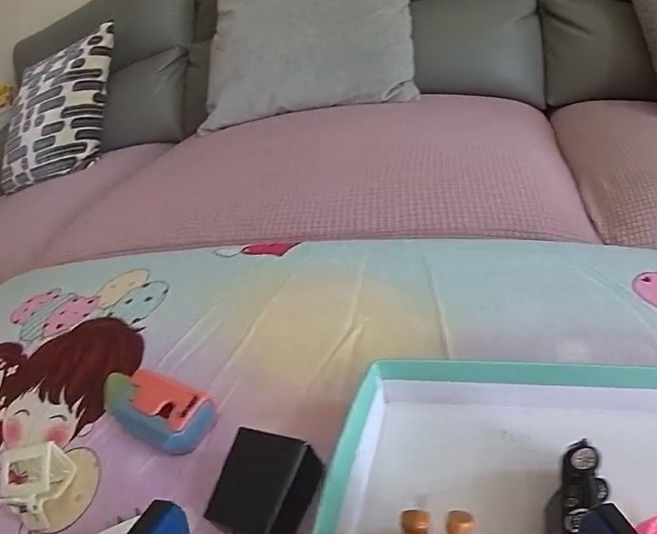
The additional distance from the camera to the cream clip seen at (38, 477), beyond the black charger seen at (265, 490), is 3.5 centimeters.
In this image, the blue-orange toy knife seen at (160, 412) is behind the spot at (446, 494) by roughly 6.5 centimeters.
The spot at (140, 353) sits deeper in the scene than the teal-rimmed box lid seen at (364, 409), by 11.2 centimeters.
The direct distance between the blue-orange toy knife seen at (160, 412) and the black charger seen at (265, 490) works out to 9.6 centimeters.
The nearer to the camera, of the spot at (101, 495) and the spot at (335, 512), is the spot at (335, 512).
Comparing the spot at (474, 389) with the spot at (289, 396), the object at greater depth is the spot at (289, 396).
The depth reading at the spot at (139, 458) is 25.3 centimeters.
